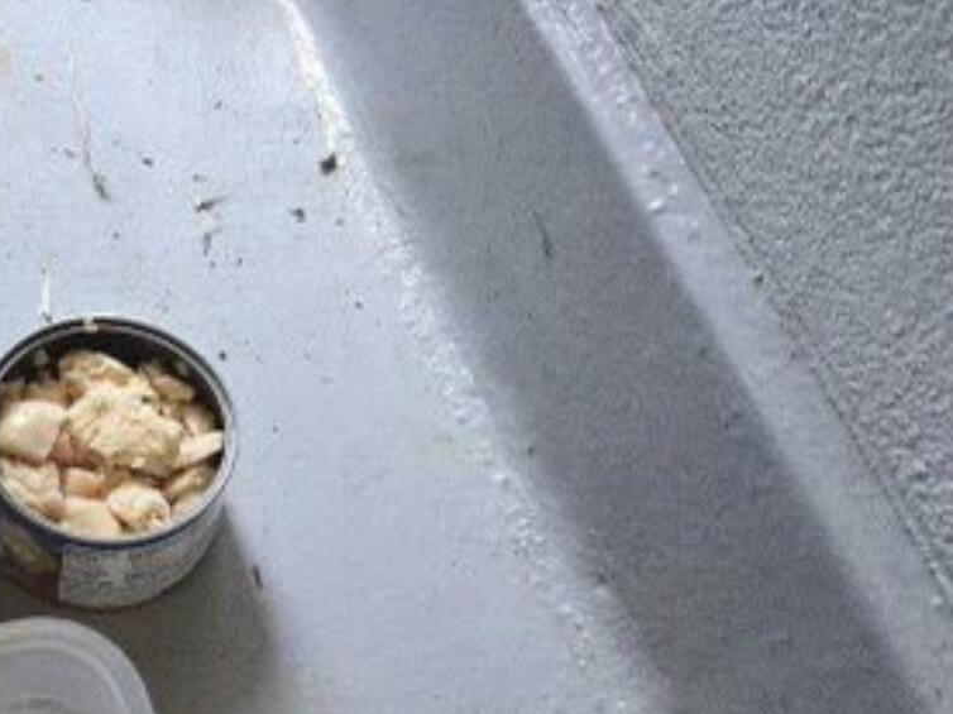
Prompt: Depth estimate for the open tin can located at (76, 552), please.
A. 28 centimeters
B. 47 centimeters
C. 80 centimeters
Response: C

